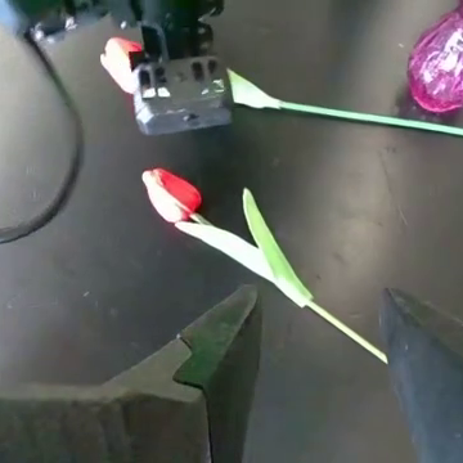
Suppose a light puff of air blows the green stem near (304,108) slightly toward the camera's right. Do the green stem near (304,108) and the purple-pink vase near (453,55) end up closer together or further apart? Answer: closer together
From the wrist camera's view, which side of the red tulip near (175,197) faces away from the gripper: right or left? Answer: left
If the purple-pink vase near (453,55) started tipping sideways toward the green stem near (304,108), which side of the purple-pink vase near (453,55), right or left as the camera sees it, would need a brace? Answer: left
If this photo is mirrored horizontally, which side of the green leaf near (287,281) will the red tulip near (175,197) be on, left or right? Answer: right
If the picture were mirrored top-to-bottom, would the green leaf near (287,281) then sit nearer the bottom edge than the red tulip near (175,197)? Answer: no
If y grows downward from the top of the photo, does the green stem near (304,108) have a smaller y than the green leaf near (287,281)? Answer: yes
